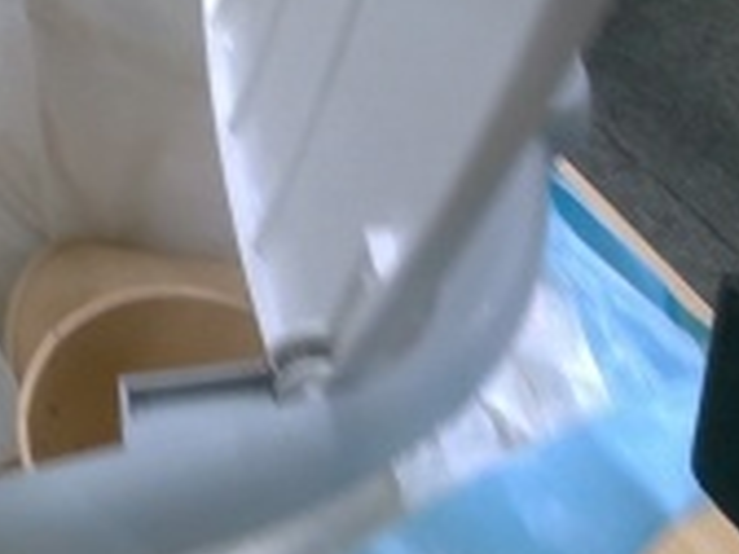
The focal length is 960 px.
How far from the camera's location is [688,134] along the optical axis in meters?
1.47

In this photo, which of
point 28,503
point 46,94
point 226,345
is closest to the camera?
point 28,503

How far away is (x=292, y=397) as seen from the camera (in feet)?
0.43

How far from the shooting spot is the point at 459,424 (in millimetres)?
144

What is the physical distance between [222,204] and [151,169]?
0.03 meters

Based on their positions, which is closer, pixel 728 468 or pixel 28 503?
pixel 728 468

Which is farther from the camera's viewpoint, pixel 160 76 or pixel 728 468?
pixel 160 76

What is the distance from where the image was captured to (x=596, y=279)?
1.518ft

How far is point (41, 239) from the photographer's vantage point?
32.1cm

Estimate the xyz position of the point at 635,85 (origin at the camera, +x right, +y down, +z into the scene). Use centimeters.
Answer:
(40.3, -29.5, 152.6)

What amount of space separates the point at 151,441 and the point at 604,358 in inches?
13.33

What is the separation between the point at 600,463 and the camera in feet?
1.33

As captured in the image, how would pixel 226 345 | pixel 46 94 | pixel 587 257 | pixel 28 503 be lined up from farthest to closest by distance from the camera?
1. pixel 587 257
2. pixel 46 94
3. pixel 226 345
4. pixel 28 503

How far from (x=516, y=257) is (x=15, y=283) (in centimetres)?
21.8

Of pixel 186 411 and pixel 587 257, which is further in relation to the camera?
pixel 587 257

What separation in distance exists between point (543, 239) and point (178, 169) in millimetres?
183

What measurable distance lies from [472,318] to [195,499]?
0.157ft

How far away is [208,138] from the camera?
30.3 centimetres

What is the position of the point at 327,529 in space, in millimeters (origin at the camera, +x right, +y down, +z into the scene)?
(-6, 34, 129)

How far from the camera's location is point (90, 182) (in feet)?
1.03

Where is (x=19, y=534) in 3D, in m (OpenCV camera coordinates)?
(-0.045, 0.033, 0.119)

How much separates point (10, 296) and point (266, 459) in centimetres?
21.5

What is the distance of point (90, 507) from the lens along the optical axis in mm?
121
